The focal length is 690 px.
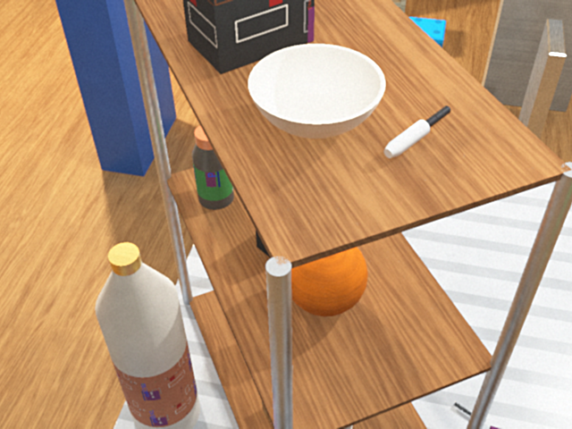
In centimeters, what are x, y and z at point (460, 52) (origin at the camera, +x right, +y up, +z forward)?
(68.9, 64.0, 274.3)

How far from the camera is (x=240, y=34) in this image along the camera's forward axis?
0.550 m

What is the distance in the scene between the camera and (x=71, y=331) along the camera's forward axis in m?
1.837

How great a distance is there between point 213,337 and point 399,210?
574 millimetres

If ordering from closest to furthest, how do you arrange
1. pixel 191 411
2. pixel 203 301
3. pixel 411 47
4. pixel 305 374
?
pixel 411 47 < pixel 305 374 < pixel 191 411 < pixel 203 301

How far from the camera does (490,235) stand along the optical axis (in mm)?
1108

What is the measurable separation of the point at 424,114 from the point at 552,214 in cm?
11.7

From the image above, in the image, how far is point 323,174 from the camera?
0.479 meters

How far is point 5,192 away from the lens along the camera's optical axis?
221.7 centimetres

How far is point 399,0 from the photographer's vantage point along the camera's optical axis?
82.23 inches

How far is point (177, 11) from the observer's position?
2.092 ft

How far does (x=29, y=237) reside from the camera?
2078mm

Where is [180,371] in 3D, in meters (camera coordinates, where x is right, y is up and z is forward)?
(-0.121, -0.179, 0.786)

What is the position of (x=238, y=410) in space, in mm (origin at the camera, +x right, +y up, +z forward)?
(-62, -253, 892)

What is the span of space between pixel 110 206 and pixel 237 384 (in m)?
1.362

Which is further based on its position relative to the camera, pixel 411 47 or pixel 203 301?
pixel 203 301

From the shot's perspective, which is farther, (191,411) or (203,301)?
(203,301)

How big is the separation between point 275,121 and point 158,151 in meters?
0.355

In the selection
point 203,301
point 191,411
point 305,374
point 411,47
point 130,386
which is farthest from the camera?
point 203,301

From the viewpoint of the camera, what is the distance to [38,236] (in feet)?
6.824

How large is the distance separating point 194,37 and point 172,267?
1.459 m

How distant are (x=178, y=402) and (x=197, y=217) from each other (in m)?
0.223
